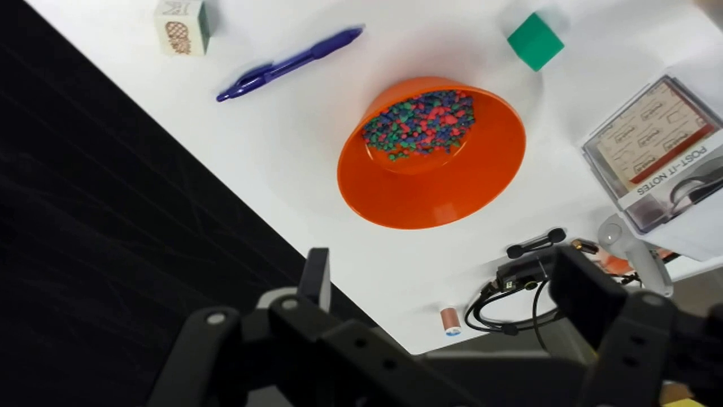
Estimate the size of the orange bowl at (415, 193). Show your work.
Actual size ≈ 16.3 cm
Opposite edges: (353, 131), (509, 183)
Apparent size = √((509 − 353)² + (183 − 131)²) = 164 px
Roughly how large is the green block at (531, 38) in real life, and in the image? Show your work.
Actual size ≈ 3.8 cm
Opposite edges: (520, 26), (550, 59)
Apparent size = √((550 − 520)² + (59 − 26)²) = 45 px
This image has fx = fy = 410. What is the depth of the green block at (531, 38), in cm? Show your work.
Depth = focal length × actual size ÷ apparent size = 410 × 3.8 ÷ 45 = 34.6 cm
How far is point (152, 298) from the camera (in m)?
1.835
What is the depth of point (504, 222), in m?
0.573
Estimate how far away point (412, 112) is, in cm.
40.1
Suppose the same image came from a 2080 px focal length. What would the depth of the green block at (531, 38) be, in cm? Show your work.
Depth = focal length × actual size ÷ apparent size = 2080 × 3.8 ÷ 45 = 175.6 cm
